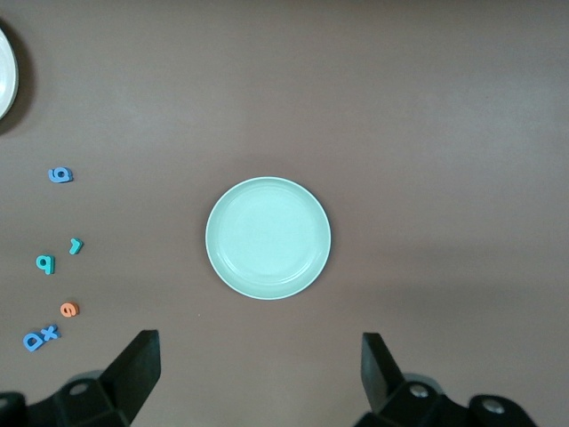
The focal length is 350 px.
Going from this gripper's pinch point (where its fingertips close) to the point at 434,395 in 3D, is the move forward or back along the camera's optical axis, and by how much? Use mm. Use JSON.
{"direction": "back", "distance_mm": 62}

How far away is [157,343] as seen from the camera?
15.5 centimetres

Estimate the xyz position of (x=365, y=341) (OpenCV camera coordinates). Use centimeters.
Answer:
(3.2, 5.1, 14.0)

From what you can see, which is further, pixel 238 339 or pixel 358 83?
pixel 238 339

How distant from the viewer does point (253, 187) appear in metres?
0.55

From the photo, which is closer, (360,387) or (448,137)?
(448,137)

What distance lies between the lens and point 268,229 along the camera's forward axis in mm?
566

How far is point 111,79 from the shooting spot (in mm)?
544

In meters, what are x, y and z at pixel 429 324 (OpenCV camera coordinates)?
(0.245, 0.187, 0.586)

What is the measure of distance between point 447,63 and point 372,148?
17.1 centimetres

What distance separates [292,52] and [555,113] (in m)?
0.42

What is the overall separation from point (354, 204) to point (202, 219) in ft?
0.83

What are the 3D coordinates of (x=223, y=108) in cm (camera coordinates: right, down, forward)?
(-10.0, -17.0, 54.6)

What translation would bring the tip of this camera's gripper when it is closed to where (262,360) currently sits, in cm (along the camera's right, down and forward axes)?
(-3.2, 19.7, 43.9)

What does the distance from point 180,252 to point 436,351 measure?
0.47 metres

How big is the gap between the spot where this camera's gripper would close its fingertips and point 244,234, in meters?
0.41

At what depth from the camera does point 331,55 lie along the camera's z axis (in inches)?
20.94

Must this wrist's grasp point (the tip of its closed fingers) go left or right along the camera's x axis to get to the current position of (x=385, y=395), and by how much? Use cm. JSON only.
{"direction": "right", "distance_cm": 4.4}

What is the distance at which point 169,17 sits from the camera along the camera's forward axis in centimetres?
53.0

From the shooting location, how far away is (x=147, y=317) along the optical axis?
0.60 meters

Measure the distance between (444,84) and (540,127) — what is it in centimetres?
16.8

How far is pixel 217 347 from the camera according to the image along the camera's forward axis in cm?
60.2

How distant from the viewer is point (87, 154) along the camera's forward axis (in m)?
0.56

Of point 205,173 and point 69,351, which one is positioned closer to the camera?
point 205,173

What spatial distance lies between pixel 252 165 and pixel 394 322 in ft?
1.17
